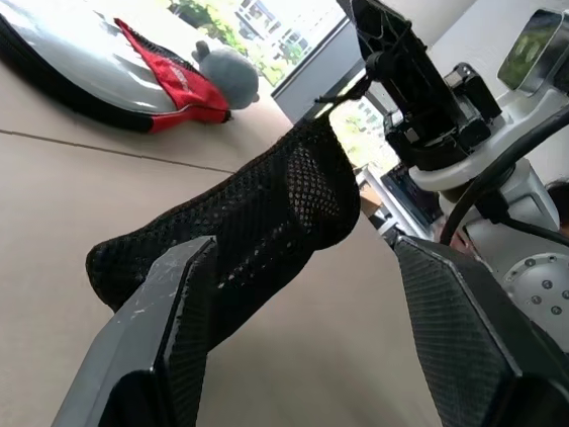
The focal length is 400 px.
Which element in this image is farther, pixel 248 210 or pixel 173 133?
pixel 173 133

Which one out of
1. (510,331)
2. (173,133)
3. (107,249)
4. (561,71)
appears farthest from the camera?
(173,133)

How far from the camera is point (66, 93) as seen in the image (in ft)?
0.892

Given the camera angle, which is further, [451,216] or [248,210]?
[451,216]

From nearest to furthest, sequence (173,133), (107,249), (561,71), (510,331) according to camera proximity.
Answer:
1. (510,331)
2. (107,249)
3. (561,71)
4. (173,133)

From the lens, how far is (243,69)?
0.498 m

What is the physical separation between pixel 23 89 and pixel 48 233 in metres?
0.126

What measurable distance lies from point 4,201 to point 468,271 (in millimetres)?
196

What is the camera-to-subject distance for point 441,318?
3.06 inches

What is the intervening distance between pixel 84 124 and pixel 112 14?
21.8cm

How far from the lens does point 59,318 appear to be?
6.23 inches

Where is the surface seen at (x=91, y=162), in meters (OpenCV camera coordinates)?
(-0.124, -0.033, 0.252)

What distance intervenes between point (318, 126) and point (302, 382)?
0.549ft

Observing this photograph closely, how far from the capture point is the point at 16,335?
14.1 centimetres

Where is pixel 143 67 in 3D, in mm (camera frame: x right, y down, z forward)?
(-133, -137, 371)

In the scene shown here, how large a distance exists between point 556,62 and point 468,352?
0.199m

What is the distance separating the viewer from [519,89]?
219 mm

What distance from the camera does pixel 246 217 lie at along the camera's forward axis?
149 mm

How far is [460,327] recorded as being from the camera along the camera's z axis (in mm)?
70

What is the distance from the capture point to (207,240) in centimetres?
9.4

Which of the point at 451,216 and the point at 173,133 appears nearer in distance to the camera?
the point at 451,216

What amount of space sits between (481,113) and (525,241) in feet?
0.270

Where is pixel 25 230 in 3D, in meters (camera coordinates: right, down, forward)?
(-0.119, 0.008, 0.177)
